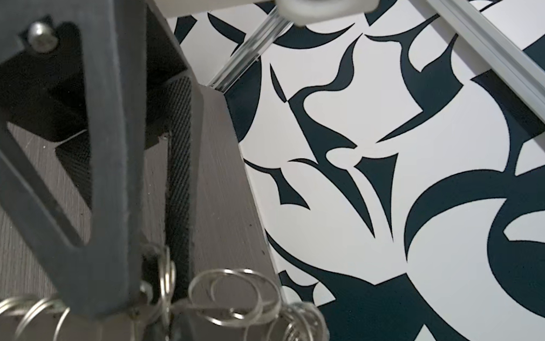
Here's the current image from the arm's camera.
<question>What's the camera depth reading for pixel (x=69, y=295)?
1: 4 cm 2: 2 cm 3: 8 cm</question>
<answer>3: 8 cm</answer>
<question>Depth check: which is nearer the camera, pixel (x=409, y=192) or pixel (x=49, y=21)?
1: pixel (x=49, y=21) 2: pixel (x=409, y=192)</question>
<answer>1: pixel (x=49, y=21)</answer>
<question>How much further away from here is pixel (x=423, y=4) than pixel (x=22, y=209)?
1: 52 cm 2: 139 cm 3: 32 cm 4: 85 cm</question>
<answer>1: 52 cm</answer>
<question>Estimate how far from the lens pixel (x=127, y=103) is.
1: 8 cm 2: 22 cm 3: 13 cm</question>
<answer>1: 8 cm</answer>
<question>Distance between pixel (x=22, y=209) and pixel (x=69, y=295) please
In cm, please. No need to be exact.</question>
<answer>2 cm.</answer>
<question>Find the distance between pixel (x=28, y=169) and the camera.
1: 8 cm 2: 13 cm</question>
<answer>1: 8 cm</answer>
